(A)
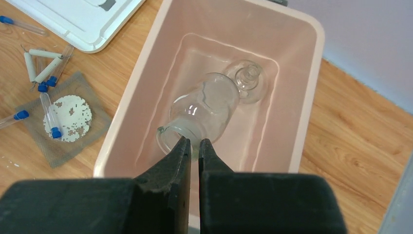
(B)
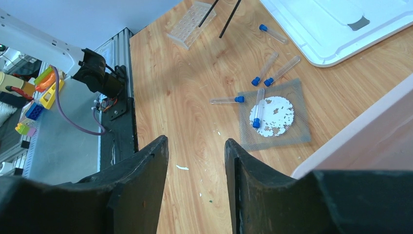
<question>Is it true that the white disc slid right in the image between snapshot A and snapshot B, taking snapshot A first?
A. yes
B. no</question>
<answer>A. yes</answer>
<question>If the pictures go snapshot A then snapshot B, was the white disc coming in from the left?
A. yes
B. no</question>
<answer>A. yes</answer>
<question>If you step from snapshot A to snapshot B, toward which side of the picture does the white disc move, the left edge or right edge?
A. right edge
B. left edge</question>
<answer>A. right edge</answer>
